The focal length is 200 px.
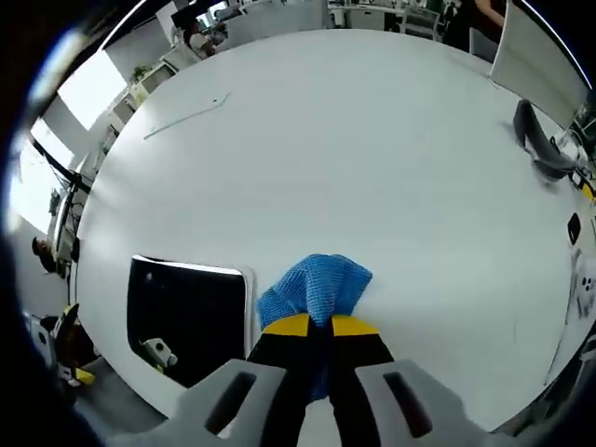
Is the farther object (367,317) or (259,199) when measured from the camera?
(259,199)

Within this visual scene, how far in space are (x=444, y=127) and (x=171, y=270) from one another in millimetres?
442

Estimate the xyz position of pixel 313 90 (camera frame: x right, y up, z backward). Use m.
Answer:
(0.006, 0.246, -0.291)

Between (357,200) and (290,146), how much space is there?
11.7 centimetres

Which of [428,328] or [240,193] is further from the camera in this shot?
[240,193]

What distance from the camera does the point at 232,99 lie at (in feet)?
1.074

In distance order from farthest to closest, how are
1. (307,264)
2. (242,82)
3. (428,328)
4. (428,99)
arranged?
(242,82)
(428,99)
(428,328)
(307,264)

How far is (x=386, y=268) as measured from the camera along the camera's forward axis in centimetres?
17.1

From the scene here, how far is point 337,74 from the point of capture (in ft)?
1.014

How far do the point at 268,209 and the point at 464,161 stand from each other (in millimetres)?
271

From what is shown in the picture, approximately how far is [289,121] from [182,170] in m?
0.191

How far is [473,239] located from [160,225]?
41.5 cm

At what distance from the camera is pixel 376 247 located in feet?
0.591

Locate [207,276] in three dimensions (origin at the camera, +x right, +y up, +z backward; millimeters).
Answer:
(-112, -53, -188)

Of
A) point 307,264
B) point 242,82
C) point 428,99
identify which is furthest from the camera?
point 242,82

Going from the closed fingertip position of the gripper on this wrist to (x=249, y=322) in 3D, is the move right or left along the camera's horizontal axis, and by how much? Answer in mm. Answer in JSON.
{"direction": "left", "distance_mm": 70}

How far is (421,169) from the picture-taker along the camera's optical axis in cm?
20.3

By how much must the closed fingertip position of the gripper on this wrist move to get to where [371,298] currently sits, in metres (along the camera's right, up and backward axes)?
(0.044, -0.009, -0.036)

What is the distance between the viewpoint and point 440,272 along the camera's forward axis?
0.160 meters

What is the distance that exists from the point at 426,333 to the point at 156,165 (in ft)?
1.650

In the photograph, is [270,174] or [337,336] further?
[270,174]

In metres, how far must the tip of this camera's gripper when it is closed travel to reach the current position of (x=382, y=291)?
0.066

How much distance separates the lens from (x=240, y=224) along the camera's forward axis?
210 mm

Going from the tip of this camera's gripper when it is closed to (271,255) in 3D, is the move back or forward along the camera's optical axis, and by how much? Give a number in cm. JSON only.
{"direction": "forward", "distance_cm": 6.5}

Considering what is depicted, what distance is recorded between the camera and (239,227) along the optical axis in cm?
20.9

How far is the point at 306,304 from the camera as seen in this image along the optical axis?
10.6cm

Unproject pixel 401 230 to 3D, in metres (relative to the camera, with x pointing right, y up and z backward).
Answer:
(0.092, -0.003, -0.182)
